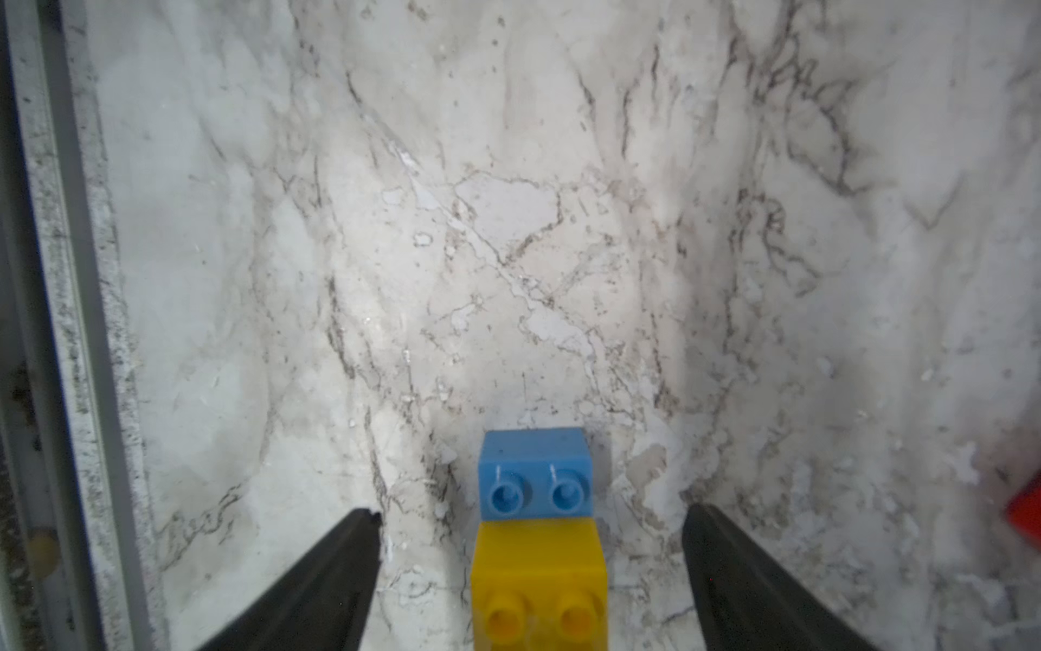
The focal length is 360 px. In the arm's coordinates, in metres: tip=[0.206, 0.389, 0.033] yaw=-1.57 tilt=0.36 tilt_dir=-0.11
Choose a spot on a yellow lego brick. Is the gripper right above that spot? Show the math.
Yellow lego brick: at (540, 568)
Where the gripper would land: (525, 531)
Error right in the image ~ 0.003 m
Error up in the image ~ -0.001 m
Image right, in the arm's axes = (cos(yaw), sin(yaw)) = (cos(-1.57), sin(-1.57)) = (0.001, -1.000)
Image up, in the arm's axes = (-sin(yaw), cos(yaw)) = (1.000, 0.001)
Move = error right * image right + error up * image up = 0.003 * (0.001, -1.000) + (-0.001) * (1.000, 0.001) = (-0.001, -0.003) m
Target = tip + move = (0.206, 0.389) + (-0.001, -0.003) = (0.205, 0.386) m
Distance to move = sqrt((-0.001)**2 + (-0.003)**2) = 0.003 m
Lined up (within 0.02 m)? 0.003 < 0.02, so yes
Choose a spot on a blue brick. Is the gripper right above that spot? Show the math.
Blue brick: at (537, 464)
Where the gripper would land: (525, 531)
Error right in the image ~ 0.003 m
Error up in the image ~ 0.015 m
Image right, in the arm's axes = (cos(yaw), sin(yaw)) = (cos(-1.57), sin(-1.57)) = (0.001, -1.000)
Image up, in the arm's axes = (-sin(yaw), cos(yaw)) = (1.000, 0.001)
Move = error right * image right + error up * image up = 0.003 * (0.001, -1.000) + 0.015 * (1.000, 0.001) = (0.015, -0.003) m
Target = tip + move = (0.206, 0.389) + (0.015, -0.003) = (0.221, 0.386) m
Distance to move = sqrt(0.015**2 + (-0.003)**2) = 0.015 m
Lined up (within 0.02 m)? 0.015 < 0.02, so yes
